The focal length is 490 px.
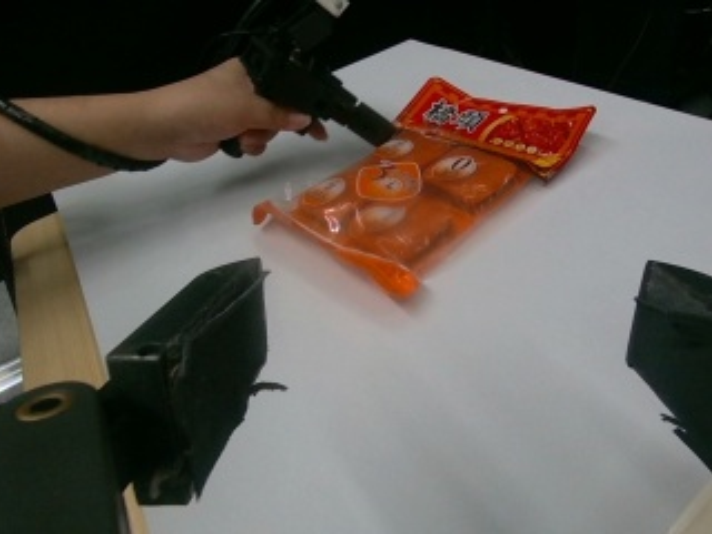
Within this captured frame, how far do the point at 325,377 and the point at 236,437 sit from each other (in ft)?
0.186

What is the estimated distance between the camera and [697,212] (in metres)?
0.310

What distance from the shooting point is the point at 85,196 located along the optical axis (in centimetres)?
53.2

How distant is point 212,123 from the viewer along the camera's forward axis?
1.326 ft

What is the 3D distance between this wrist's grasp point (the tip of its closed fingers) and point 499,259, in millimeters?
225

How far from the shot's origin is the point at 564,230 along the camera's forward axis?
0.328m

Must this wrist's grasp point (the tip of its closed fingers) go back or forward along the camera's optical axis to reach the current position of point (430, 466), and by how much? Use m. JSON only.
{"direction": "forward", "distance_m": 0.117}

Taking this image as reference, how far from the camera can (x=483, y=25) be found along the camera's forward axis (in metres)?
1.487

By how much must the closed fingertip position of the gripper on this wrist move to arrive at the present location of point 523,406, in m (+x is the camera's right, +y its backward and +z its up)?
(0.067, -0.128, -0.064)

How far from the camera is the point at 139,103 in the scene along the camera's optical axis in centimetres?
39.3

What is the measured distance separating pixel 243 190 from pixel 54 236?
20.6 centimetres

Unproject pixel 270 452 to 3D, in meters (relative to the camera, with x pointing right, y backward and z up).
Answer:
(-0.044, -0.255, -0.096)

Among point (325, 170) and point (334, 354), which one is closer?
point (334, 354)

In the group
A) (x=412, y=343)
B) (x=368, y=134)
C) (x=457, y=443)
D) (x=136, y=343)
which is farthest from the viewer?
(x=368, y=134)

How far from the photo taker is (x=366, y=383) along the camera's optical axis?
0.273m

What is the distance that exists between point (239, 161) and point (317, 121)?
0.120 m

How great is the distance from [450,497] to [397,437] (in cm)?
4.0

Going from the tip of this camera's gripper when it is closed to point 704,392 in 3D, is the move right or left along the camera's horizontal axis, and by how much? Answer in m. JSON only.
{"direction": "right", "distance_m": 0.037}

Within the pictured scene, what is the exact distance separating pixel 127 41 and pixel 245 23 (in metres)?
0.716

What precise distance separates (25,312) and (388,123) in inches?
13.66

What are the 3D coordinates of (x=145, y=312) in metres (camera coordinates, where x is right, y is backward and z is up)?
(-0.151, -0.364, -0.033)

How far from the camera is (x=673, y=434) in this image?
210 mm

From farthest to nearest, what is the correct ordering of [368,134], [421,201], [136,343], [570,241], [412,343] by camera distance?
1. [368,134]
2. [421,201]
3. [570,241]
4. [412,343]
5. [136,343]

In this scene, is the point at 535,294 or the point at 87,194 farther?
the point at 87,194

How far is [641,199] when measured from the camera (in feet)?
1.093

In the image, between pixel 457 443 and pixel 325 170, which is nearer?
pixel 457 443

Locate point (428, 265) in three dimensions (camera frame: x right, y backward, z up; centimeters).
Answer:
(5.1, -33.2, 0.1)
